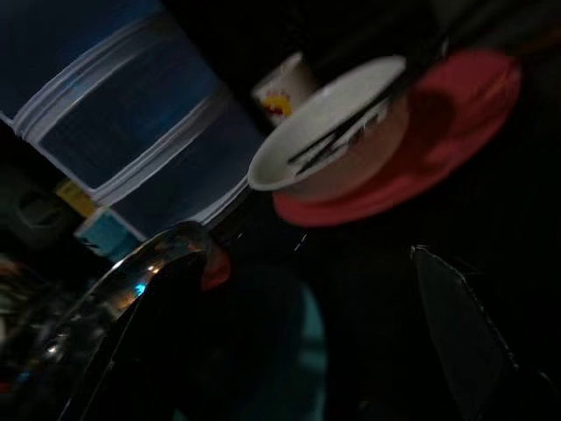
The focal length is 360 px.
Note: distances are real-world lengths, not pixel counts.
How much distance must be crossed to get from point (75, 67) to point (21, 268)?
0.378 meters

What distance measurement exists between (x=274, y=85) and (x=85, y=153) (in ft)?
0.764

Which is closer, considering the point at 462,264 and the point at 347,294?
the point at 462,264

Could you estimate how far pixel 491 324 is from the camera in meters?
0.069

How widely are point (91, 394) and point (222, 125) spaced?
39.9cm

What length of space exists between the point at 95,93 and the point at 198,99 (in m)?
0.145

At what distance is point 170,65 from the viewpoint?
0.424 meters

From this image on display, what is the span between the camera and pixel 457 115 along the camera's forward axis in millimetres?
240

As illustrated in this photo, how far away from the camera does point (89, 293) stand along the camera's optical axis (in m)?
0.256

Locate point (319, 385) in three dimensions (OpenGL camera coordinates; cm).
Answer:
(1.8, -8.4, -15.9)

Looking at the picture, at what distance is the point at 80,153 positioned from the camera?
1.306 feet

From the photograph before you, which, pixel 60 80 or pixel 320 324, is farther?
pixel 60 80

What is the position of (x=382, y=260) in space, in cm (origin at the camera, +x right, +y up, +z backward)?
(5.7, -3.2, -19.5)

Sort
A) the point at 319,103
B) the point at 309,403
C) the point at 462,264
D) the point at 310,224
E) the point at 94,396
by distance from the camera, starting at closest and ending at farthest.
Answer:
the point at 94,396, the point at 462,264, the point at 309,403, the point at 310,224, the point at 319,103

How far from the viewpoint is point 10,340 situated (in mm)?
494

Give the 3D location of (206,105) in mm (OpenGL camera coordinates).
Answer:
(-86, 112, -412)

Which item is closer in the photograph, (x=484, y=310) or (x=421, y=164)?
(x=484, y=310)

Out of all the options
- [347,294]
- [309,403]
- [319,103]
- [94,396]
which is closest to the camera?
[94,396]

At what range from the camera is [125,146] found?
0.426 m

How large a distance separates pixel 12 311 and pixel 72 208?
0.187 meters

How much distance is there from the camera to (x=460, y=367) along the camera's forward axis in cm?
8.1

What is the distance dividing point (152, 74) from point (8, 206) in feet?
1.193

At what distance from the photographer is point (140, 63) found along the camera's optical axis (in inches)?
14.97
